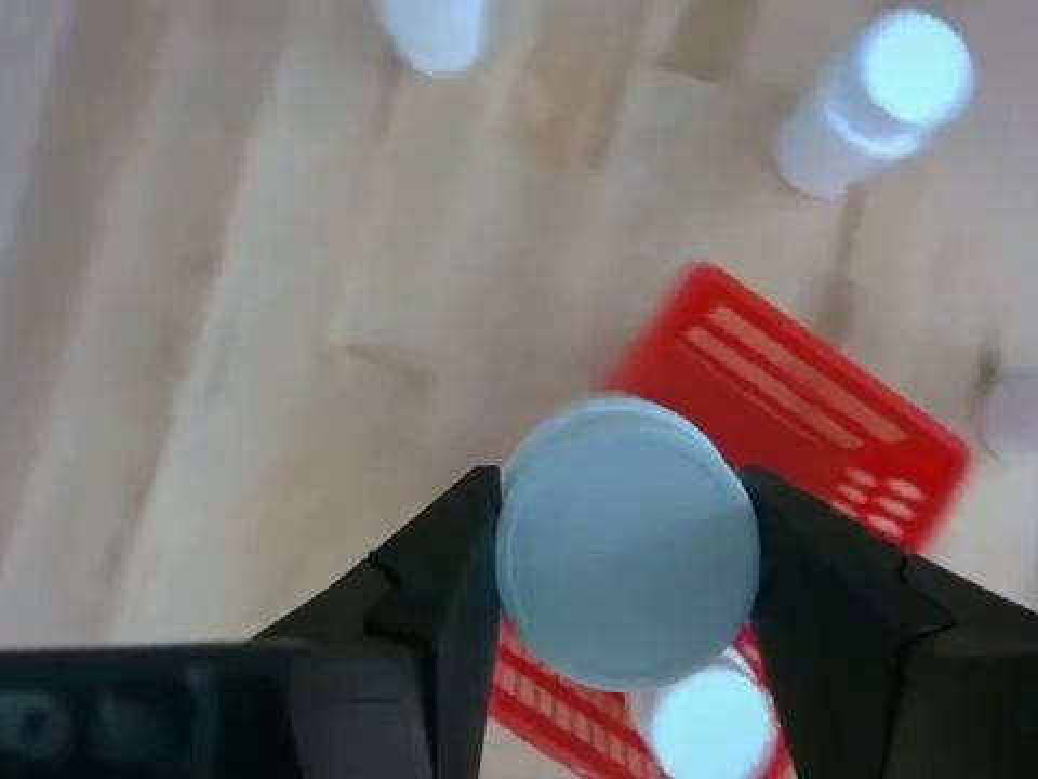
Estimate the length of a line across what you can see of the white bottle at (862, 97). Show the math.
Physical size ≈ 4.1 cm
Endpoints: (830, 64), (914, 152)
Size in the image = sqrt((914 - 830)^2 + (152 - 64)^2) = 122 px
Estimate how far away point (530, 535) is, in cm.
9.0
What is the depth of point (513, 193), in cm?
27.5
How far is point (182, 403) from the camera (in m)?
0.261
